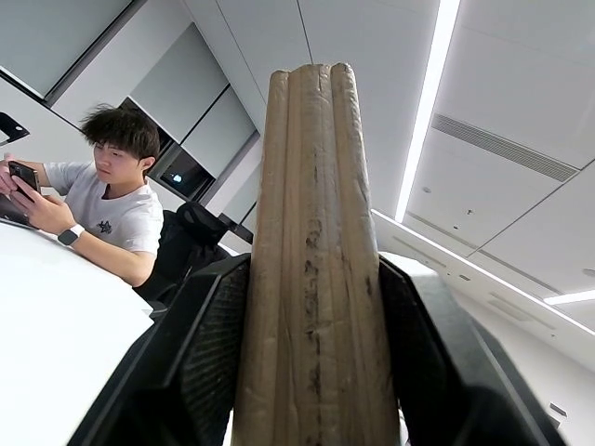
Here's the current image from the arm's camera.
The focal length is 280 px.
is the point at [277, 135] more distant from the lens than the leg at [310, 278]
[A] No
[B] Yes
B

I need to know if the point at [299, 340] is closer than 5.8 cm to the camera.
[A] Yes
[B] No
B

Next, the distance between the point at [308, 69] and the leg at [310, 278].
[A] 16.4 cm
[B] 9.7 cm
B

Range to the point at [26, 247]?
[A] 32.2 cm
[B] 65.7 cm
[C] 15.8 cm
B

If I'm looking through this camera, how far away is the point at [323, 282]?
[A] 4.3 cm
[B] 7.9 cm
B

